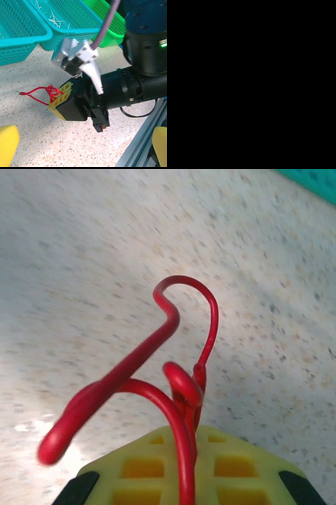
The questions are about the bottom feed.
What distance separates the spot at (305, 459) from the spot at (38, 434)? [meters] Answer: roughly 0.145 metres
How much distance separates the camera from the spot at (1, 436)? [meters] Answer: roughly 0.162 metres
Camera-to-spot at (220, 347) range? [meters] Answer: roughly 0.154 metres
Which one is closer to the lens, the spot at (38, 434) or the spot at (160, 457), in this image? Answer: the spot at (160, 457)
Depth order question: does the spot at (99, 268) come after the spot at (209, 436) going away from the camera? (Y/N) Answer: Y
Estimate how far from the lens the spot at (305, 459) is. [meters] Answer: roughly 0.133 metres
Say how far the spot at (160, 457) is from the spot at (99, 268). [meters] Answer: roughly 0.138 metres
